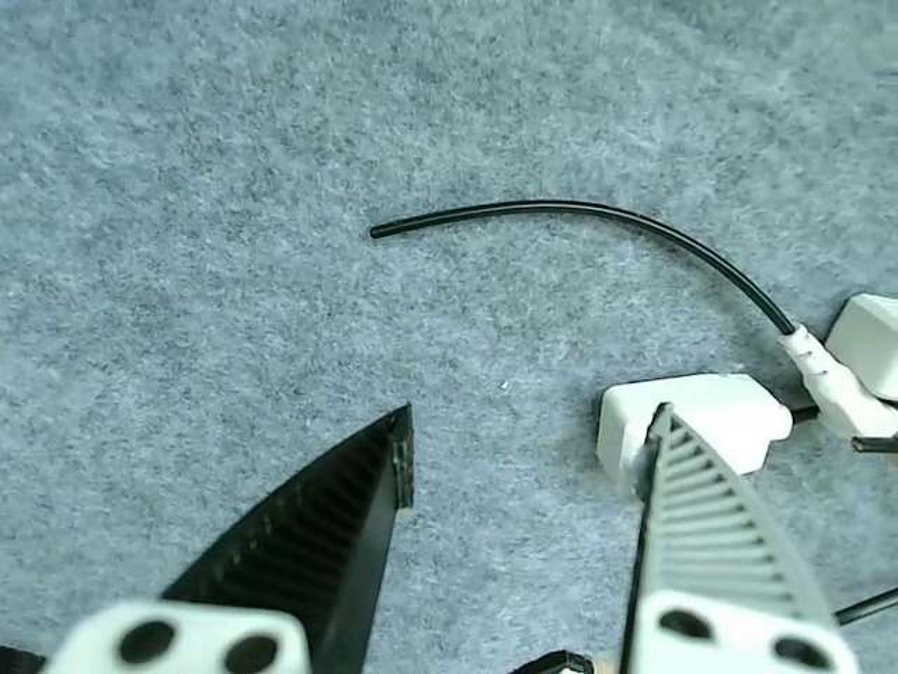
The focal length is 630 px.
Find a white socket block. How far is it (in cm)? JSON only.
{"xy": [862, 343], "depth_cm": 17.5}
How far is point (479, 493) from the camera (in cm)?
21.9
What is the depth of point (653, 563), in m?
0.085
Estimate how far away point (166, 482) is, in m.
0.215
